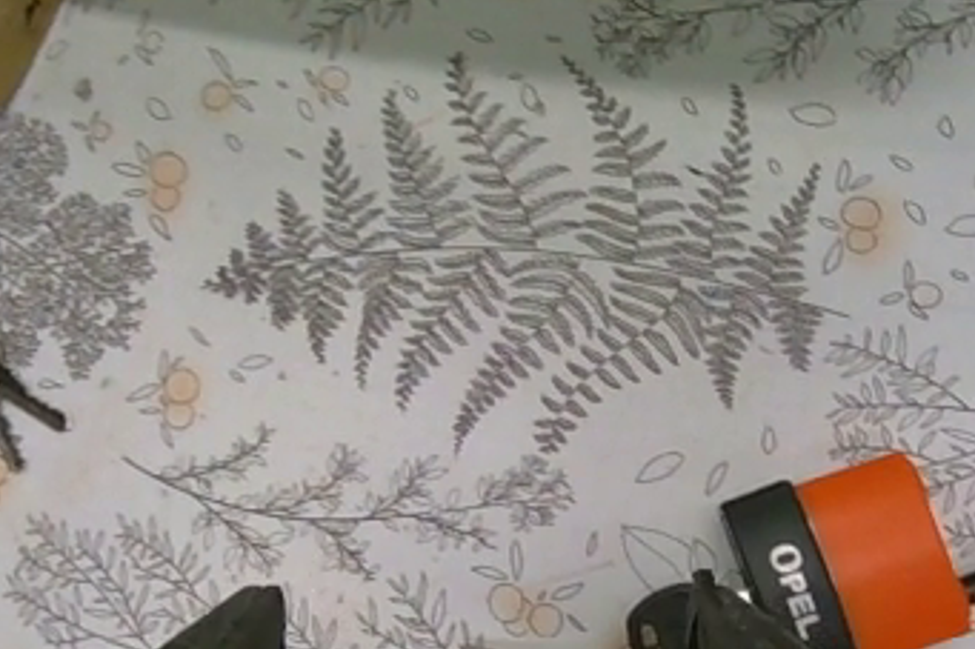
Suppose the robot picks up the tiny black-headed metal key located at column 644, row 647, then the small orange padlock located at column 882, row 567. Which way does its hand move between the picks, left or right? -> Right.
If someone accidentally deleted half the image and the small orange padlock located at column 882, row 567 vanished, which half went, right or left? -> Right.
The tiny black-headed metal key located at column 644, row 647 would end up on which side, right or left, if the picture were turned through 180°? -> Left.
